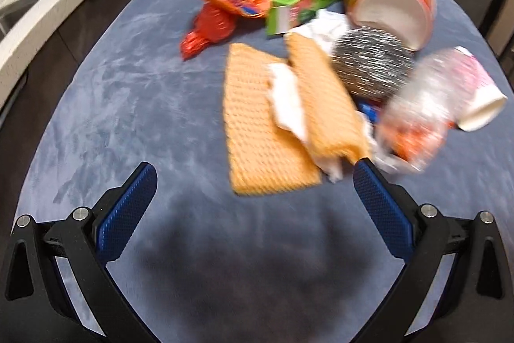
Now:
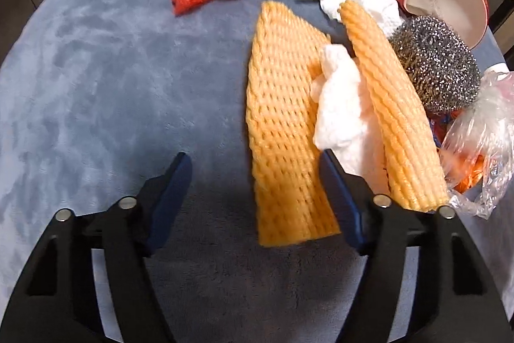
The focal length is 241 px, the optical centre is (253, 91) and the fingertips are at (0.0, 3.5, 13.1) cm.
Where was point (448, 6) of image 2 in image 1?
[392, 13]
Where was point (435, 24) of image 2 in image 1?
[365, 32]
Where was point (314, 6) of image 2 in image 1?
[280, 39]
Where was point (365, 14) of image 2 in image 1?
[304, 39]
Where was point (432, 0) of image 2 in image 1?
[376, 13]
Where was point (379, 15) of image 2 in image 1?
[326, 36]
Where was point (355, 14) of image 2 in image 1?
[294, 41]
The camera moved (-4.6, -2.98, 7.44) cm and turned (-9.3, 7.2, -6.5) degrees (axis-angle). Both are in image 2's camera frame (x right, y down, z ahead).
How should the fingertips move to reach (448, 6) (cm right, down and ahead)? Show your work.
Same point in image 1: (392, 13)
Lens distortion: too large to triangulate
Estimated depth ≈ 16.3 cm
Right of the camera ≈ 18.8 cm
Down from the camera ≈ -8.1 cm
From the fingertips = (right, down, depth) − fingertips = (18.8, -8.1, 16.3) − (0.0, 3.5, 13.1) = (18.8, -11.6, 3.2) cm
Between the fingers? no
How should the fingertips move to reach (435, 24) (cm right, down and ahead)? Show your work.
Same point in image 1: (365, 32)
Lens distortion: too large to triangulate
Estimated depth ≈ 13.6 cm
Right of the camera ≈ 13.5 cm
Down from the camera ≈ -5.0 cm
From the fingertips = (right, down, depth) − fingertips = (13.5, -5.0, 13.6) − (0.0, 3.5, 13.1) = (13.5, -8.5, 0.5) cm
Between the fingers? no
